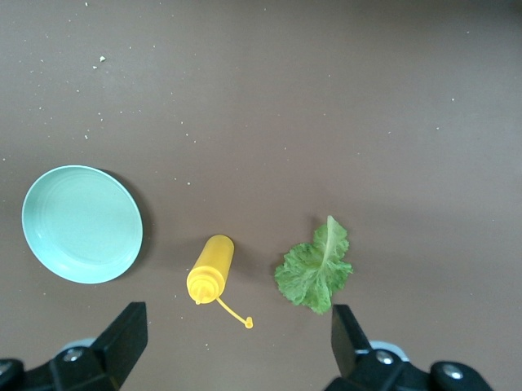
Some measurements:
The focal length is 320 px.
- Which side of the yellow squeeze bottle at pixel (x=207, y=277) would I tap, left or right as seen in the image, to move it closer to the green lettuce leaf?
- Left.
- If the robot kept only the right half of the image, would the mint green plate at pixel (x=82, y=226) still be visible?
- No.
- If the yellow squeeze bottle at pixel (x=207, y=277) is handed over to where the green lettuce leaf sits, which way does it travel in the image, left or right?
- Right.
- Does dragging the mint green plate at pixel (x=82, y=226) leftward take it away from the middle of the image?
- Yes.
